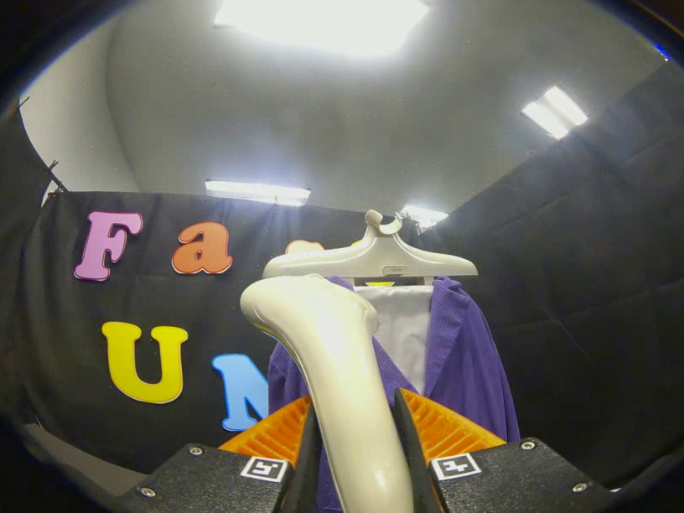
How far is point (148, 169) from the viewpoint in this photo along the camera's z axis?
1.900 meters

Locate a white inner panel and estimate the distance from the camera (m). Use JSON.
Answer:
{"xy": [405, 329], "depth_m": 0.360}

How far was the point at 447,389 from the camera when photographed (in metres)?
0.308

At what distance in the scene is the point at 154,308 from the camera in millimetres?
715

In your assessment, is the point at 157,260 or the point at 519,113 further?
the point at 519,113

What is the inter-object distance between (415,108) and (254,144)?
1.324 meters

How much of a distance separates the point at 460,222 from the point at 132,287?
1.289m

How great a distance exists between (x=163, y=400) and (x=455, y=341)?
0.808 m

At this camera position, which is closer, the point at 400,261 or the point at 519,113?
the point at 400,261

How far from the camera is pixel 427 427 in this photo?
0.298 ft

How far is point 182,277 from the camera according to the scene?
0.808 m

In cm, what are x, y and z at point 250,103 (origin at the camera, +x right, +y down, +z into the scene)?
(-67.0, -126.4, 160.1)

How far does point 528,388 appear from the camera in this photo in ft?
1.950

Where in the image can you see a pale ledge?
[82,463]

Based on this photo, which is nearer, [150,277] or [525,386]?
[525,386]

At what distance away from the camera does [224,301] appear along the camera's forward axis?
82.9cm

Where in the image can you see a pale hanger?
(371, 258)

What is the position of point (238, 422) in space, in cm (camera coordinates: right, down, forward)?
(-31.9, 55.5, 62.8)

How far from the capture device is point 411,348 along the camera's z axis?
34.4cm

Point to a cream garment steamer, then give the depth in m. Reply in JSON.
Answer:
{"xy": [338, 363], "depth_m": 0.121}

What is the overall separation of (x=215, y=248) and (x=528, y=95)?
2623mm

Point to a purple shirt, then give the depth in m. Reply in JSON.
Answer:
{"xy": [463, 363], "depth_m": 0.335}
